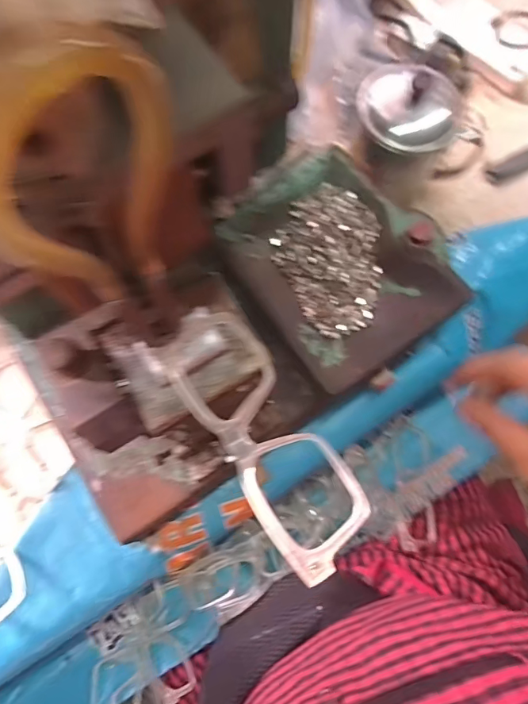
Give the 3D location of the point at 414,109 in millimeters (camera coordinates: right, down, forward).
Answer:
(133, -214, 415)

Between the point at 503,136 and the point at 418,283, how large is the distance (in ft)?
0.89

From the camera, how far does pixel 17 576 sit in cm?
35.5

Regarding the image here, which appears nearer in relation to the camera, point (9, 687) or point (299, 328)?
point (299, 328)

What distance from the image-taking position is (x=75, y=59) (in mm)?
86

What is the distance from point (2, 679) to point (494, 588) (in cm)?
45.0

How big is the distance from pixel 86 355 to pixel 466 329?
1.147ft

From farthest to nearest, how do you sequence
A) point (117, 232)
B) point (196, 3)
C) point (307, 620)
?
1. point (307, 620)
2. point (196, 3)
3. point (117, 232)

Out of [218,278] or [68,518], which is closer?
[218,278]

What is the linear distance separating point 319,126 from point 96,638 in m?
0.61

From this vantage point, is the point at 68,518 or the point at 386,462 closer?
the point at 68,518

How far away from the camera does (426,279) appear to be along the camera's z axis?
385mm

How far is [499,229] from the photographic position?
0.44m

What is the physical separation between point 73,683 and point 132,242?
0.48 metres

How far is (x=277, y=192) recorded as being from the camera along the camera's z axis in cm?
41.1

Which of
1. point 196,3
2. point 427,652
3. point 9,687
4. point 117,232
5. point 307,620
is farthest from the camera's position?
point 9,687

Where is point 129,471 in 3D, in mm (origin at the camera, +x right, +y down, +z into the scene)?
(-109, 97, 364)

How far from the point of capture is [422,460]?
510 mm

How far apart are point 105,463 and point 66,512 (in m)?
0.07

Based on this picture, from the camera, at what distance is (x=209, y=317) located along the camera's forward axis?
244 mm

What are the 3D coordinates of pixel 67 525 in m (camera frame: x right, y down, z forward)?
(-0.170, 0.150, 0.383)

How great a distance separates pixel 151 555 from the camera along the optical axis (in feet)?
1.25

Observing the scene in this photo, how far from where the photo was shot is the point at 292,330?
0.37 m
